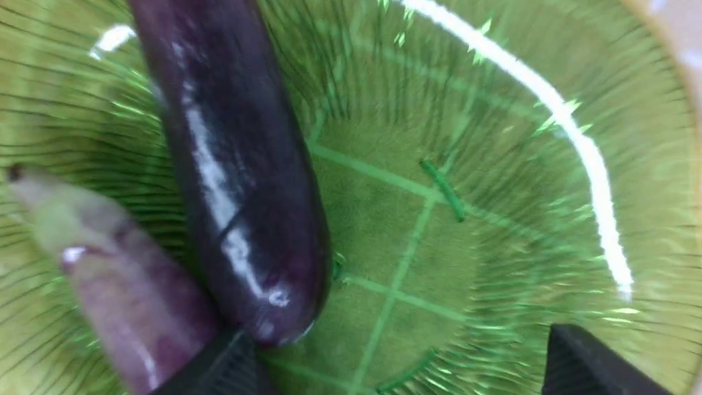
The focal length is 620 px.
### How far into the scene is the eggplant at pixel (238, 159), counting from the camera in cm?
That's 15.1 cm.

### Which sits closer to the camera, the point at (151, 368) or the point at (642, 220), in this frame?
The point at (151, 368), it seems.

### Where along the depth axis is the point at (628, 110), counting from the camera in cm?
Around 19.2 cm.

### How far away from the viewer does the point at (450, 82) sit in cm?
It's about 19.0 cm away.

